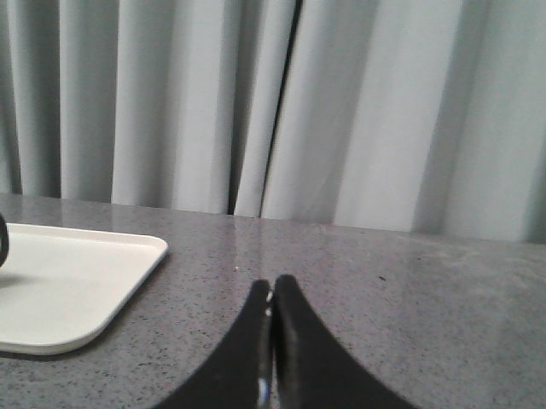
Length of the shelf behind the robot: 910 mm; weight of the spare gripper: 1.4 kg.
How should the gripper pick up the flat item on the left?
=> Grip it gently by its edge and keep it level.
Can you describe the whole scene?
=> A speckled grey-brown surface stretches toward a pale grey curtain or panel with vertical folds. A flat off-white tray or plate with rounded corners sits on the left, with part of a dark object at its far left edge. A blurry dark pointed shape, likely part of the gripper, rises from the bottom of the view.
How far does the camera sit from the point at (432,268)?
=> 51.2 centimeters from the camera.
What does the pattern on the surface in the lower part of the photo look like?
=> It is covered in fine light and dark speckles, a bit like granite.
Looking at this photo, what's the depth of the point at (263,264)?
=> 48.2 centimeters, roughly.
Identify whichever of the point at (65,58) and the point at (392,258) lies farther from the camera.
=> The point at (65,58), it's more distant.
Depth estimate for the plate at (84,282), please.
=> That's 39.8 centimeters.
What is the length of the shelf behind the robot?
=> 910 mm
